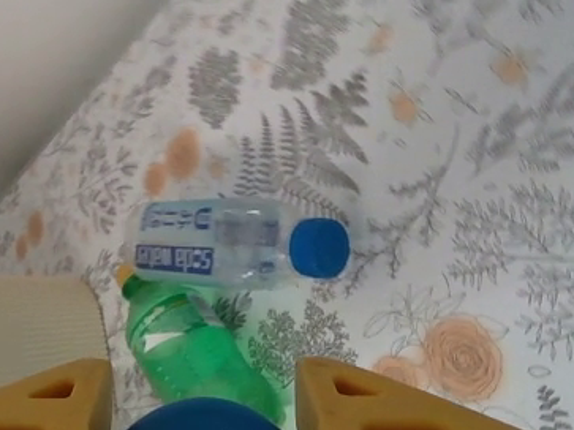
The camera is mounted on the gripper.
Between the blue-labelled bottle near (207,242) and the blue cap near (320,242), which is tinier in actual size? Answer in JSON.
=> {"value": "blue cap"}
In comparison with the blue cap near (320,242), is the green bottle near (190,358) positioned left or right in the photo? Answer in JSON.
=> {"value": "left"}
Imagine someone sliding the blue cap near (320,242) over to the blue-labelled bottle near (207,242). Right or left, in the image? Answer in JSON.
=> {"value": "left"}
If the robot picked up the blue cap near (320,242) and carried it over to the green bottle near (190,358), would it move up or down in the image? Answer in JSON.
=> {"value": "down"}
